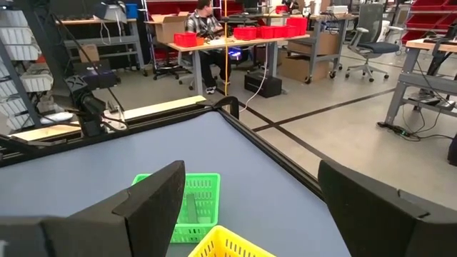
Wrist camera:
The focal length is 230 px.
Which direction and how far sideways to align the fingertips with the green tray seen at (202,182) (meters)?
Left 0.060 m.
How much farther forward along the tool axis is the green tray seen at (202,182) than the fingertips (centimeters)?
Approx. 25.5 cm.
